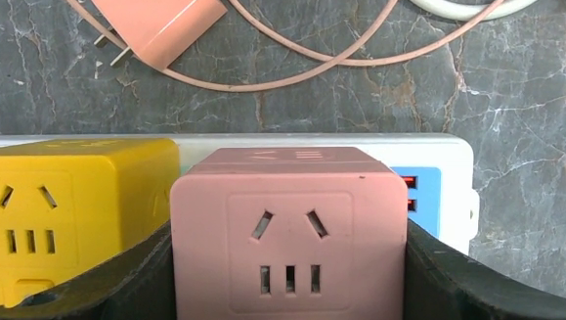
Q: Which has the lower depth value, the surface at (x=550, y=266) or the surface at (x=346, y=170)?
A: surface at (x=346, y=170)
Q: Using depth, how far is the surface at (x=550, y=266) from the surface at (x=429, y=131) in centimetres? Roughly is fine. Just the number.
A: 9
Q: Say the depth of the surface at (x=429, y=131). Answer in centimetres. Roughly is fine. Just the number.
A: 20
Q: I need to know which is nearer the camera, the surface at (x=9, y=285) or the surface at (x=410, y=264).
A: surface at (x=410, y=264)
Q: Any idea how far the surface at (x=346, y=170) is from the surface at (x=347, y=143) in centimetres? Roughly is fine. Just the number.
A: 8
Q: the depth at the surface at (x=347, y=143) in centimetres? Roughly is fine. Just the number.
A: 18
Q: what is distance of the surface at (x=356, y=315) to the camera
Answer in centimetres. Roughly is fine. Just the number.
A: 11
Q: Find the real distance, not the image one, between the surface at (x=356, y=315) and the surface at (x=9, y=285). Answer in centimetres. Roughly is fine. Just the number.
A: 11
